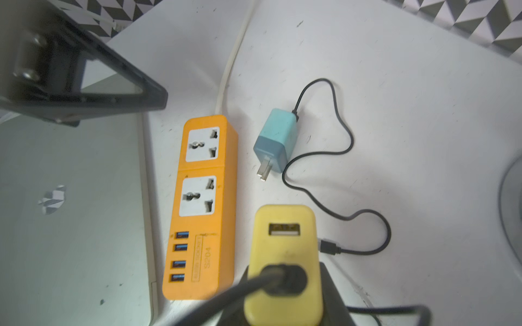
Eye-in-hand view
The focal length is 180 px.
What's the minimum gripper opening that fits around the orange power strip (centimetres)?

~5.6 cm

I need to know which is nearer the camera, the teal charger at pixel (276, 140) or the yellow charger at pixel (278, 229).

the yellow charger

